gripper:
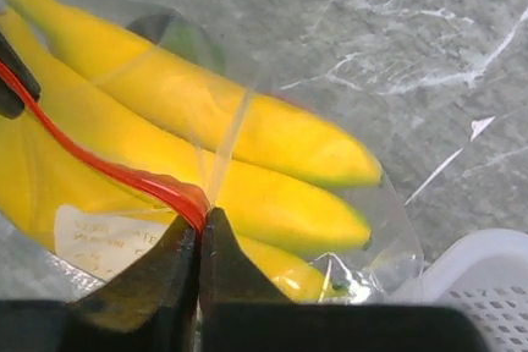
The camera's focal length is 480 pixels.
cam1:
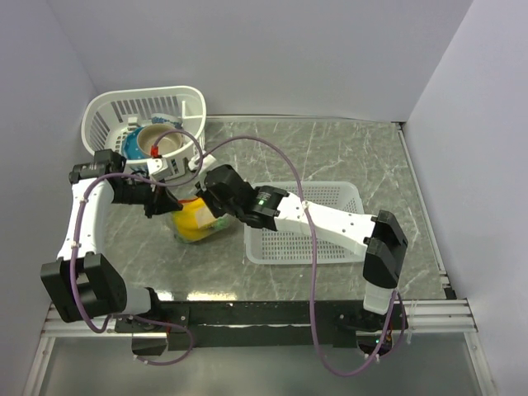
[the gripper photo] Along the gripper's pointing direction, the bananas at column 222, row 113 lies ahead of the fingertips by 56 millimeters.
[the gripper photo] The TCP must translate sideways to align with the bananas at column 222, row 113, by 6 millimeters right.
